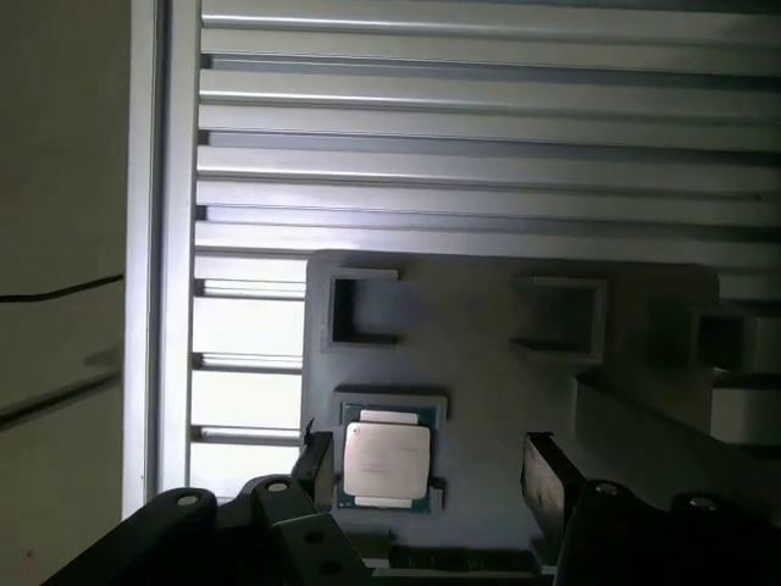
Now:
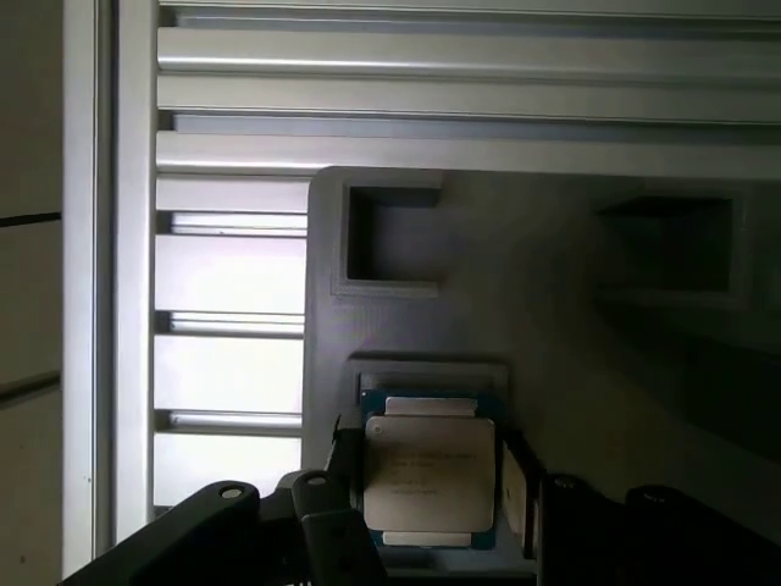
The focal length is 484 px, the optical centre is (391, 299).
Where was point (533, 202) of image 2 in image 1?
[469, 277]
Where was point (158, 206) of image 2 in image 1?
[195, 275]
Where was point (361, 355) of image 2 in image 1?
[343, 388]
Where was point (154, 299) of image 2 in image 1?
[192, 344]
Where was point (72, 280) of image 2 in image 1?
[130, 329]
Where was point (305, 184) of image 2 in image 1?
[304, 261]
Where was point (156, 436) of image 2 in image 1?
[192, 445]
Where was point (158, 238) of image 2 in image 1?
[195, 299]
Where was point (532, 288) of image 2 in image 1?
[467, 340]
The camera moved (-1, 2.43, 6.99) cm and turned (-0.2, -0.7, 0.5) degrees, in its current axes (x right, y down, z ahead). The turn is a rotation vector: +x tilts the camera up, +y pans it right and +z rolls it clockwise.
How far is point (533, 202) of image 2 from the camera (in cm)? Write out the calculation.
Match in image 1: (469, 277)
Lens distortion: small
Without the rotation = (469, 277) rotated by (0.2, 0.7, -0.5) degrees = (475, 275)
Disparity in y = 275 − 202 = 73 px
Pixels from centre = 275 − 299 = -24 px
Depth = (focal length × move down − pixels from centre × move ahead) ÷ disparity = (484 × 2.43 − (-24) × 6.99) ÷ 73 = (1176.12 − (-167.76)) ÷ 73 = 1343.88 ÷ 73 = 18.4 cm
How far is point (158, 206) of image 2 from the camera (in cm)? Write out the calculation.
Match in image 1: (195, 275)
Lens distortion: small
Without the rotation = (195, 275) rotated by (0.2, 0.7, -0.5) degrees = (202, 275)
Disparity in y = 275 − 206 = 69 px
Pixels from centre = 275 − 299 = -24 px
Depth = (focal length × move down − pixels from centre × move ahead) ÷ disparity = (484 × 2.43 − (-24) × 6.99) ÷ 69 = (1176.12 − (-167.76)) ÷ 69 = 1343.88 ÷ 69 = 19.5 cm
